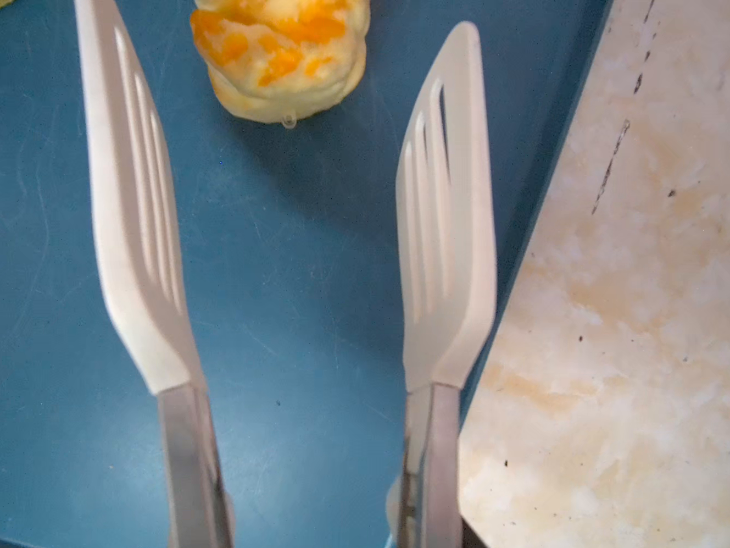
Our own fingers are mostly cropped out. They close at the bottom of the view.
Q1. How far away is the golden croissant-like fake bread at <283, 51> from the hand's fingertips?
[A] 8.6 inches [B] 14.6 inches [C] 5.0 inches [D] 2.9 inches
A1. [C]

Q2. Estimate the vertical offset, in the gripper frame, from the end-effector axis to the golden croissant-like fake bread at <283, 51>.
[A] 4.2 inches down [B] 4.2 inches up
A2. [B]

